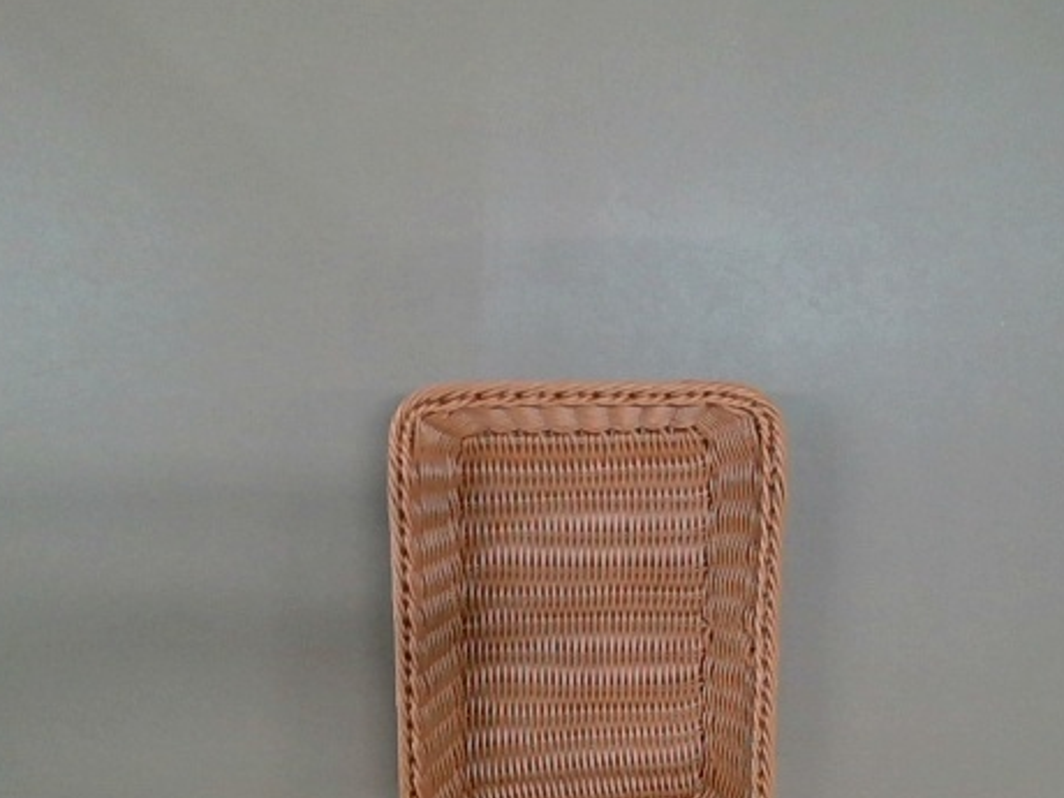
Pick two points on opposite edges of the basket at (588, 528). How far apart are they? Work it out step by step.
Actual size ≈ 24.2 cm
Opposite edges: (395, 641), (775, 637)
Apparent size = √((775 - 395)² + (641 - 637)²) = 380 px
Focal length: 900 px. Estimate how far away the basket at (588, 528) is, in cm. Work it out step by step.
Depth = focal length · actual size / apparent size = 900 · 24.2 / 380 = 57.3 cm
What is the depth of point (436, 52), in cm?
56.7
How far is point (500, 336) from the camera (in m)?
0.60
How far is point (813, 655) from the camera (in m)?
0.64
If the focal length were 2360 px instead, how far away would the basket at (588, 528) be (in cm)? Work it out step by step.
Depth = focal length · actual size / apparent size = 2360 · 24.2 / 380 = 150.3 cm
